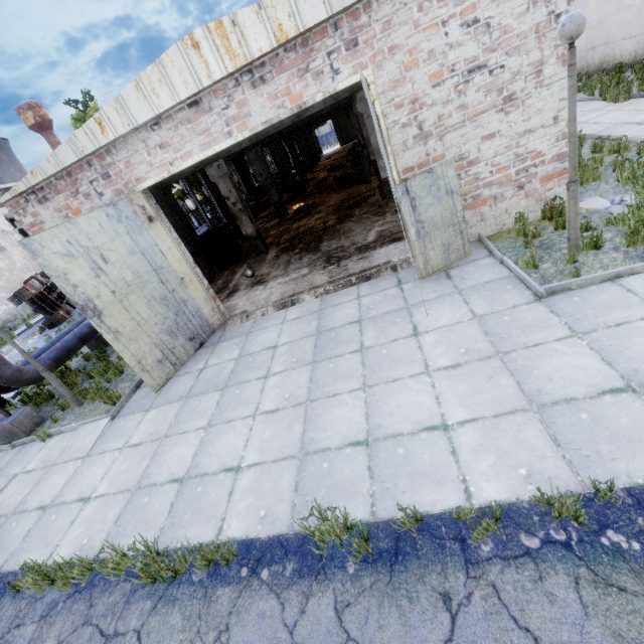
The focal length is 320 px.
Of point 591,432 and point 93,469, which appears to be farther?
point 93,469

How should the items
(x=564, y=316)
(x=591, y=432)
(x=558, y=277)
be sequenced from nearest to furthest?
(x=591, y=432)
(x=564, y=316)
(x=558, y=277)

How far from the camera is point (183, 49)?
19.5 feet

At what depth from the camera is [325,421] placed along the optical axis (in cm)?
486

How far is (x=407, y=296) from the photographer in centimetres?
684

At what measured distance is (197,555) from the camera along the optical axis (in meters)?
3.59

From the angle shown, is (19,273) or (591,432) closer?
(591,432)

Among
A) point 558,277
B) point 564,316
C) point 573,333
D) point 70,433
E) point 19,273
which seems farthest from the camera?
point 19,273

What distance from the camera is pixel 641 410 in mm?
3293

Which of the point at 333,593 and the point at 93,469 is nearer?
the point at 333,593

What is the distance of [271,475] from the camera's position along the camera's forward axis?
443cm

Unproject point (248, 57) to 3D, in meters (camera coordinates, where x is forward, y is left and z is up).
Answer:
(5.94, 1.36, 4.87)

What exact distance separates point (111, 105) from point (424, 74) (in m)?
6.20

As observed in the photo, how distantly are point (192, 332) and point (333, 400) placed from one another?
16.1ft

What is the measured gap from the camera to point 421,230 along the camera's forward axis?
6.35 m

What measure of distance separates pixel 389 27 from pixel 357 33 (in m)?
0.58

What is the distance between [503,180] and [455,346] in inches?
172

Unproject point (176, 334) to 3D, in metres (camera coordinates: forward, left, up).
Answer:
(7.98, 3.60, -0.31)

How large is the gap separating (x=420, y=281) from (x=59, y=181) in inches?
343

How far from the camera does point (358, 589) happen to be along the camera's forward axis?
299 cm

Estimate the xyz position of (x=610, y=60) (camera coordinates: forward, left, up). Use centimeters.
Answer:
(1716, -1536, 1391)

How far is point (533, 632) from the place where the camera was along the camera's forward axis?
2.37m

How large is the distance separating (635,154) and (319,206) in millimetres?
12782
